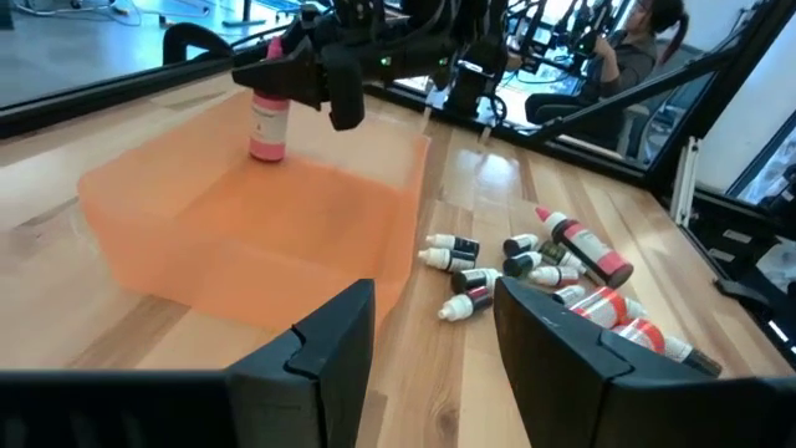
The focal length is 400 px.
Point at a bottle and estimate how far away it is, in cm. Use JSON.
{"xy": [610, 268], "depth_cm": 38.0}
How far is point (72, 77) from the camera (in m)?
2.22
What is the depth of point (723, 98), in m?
0.61
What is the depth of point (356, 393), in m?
0.08
